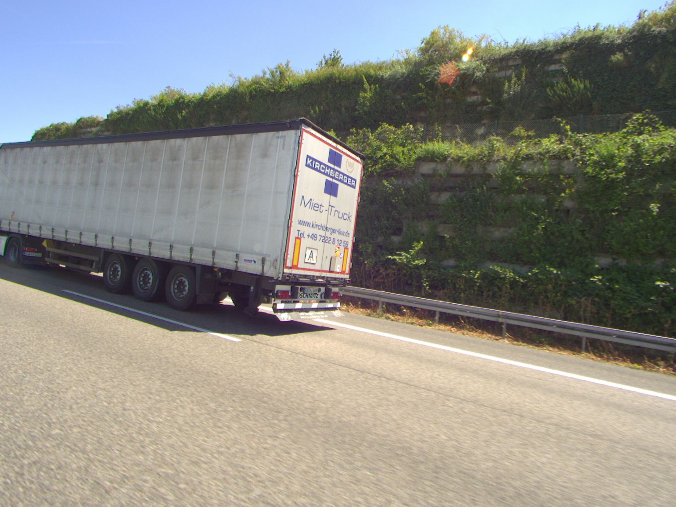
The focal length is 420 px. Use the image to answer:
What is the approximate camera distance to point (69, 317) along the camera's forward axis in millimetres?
7193

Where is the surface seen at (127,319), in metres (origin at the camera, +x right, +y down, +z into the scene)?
(-3.92, 1.19, 7.77)

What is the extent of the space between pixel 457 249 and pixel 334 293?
786cm

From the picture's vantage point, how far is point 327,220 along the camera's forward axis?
754 centimetres

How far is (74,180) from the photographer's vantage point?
39.8 feet

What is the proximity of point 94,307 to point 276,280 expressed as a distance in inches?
148

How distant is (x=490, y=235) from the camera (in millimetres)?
15381

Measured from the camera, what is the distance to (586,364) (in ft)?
31.2

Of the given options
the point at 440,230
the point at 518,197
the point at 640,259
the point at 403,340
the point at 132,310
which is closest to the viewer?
the point at 132,310

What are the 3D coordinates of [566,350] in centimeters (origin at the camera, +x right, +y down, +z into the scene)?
(675, 274, 1217)

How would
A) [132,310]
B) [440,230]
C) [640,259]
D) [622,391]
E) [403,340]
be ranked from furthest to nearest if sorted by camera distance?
1. [440,230]
2. [640,259]
3. [403,340]
4. [132,310]
5. [622,391]

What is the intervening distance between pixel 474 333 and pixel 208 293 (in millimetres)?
8466

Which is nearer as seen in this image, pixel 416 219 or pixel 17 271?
pixel 17 271

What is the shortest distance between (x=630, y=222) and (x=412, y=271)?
7.11 m

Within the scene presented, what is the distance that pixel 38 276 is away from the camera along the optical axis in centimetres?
1272

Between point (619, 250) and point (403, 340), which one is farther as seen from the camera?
point (619, 250)

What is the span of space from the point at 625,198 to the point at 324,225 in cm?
1130

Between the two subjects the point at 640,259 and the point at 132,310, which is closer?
the point at 132,310

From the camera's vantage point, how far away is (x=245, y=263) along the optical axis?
27.5ft

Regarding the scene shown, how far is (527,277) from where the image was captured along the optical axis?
13622mm

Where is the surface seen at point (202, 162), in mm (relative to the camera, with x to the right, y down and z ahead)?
(-3013, -1949, 9329)

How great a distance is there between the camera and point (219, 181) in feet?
29.4

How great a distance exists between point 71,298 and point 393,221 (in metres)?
11.8
